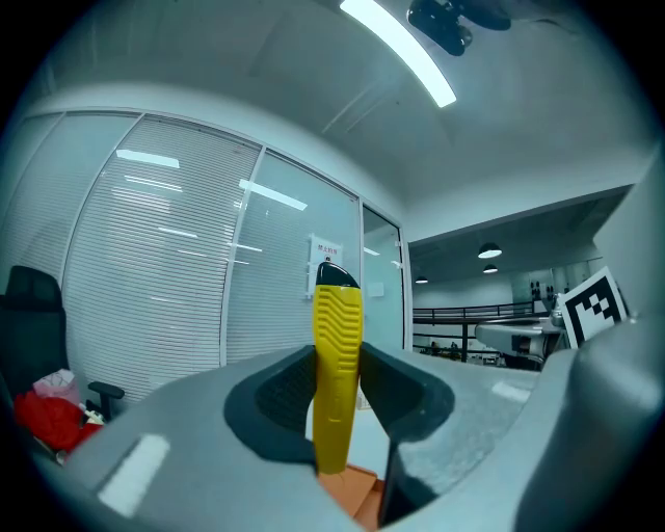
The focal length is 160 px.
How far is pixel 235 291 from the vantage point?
79.8cm

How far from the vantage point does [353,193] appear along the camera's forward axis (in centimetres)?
155.7

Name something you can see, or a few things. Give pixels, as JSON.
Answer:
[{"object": "orange box", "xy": [354, 495]}, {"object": "utility knife", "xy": [337, 383]}]

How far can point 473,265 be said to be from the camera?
385.1 cm

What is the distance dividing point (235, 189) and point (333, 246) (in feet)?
2.727

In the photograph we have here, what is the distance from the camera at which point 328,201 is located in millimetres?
1342

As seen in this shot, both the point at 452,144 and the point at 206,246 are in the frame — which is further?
the point at 452,144

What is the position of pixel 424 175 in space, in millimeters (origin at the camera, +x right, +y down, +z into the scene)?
(1404, -1472, 2047)

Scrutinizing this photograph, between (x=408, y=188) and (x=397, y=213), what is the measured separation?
1.963 ft

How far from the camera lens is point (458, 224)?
1.654 meters

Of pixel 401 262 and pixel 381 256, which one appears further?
pixel 401 262

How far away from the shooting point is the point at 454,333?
3903mm

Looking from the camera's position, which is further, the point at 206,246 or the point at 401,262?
the point at 401,262

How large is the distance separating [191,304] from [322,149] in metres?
1.736

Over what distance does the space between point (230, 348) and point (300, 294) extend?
54.9 cm

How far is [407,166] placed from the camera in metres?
2.254

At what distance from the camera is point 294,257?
41.86 inches

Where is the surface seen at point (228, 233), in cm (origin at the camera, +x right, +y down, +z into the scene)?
(-62.7, -21.1, 81.1)
